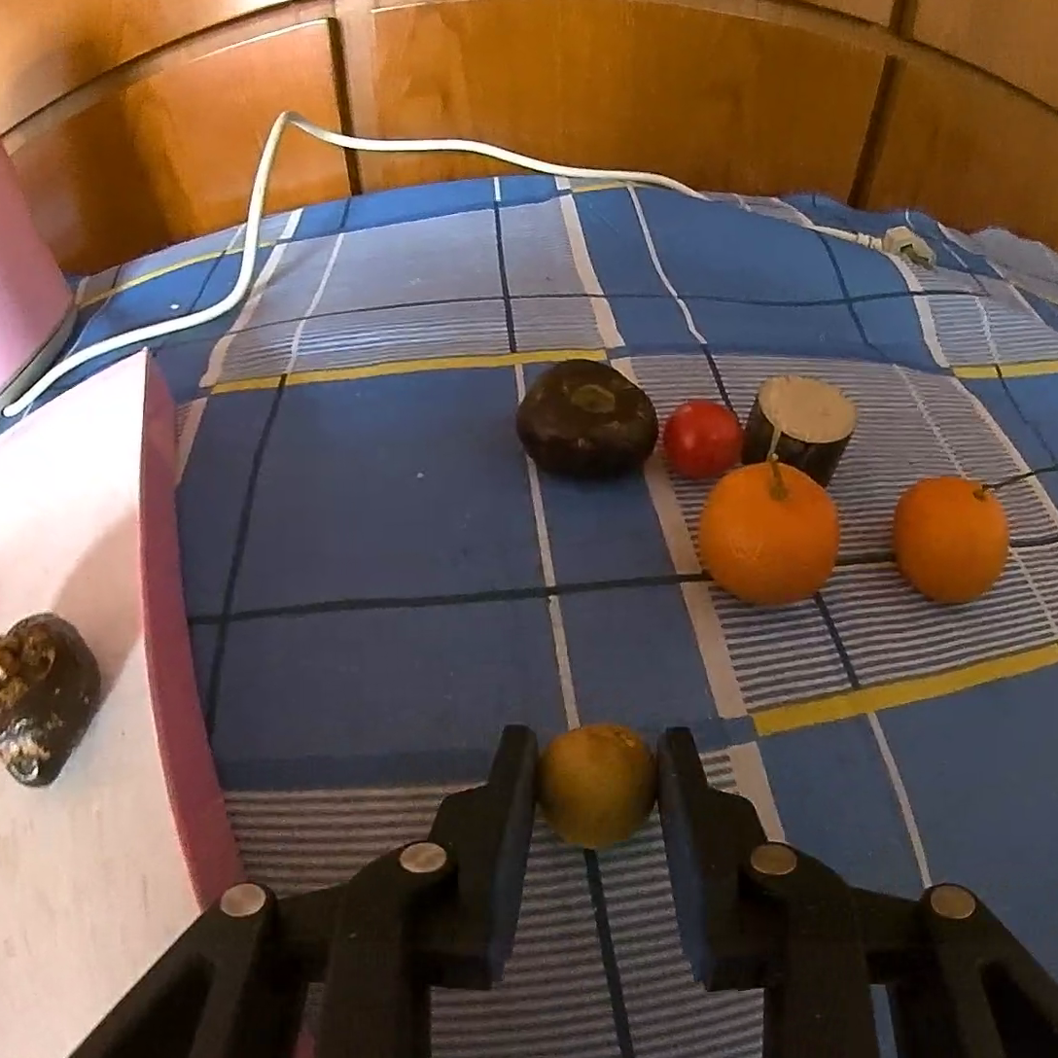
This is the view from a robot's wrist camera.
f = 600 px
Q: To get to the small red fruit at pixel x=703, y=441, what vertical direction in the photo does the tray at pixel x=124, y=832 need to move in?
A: Up
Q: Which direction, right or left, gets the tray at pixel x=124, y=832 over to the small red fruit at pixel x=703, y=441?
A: Right
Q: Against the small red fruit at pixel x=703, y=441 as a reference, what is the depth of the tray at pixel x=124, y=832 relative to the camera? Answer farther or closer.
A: Closer
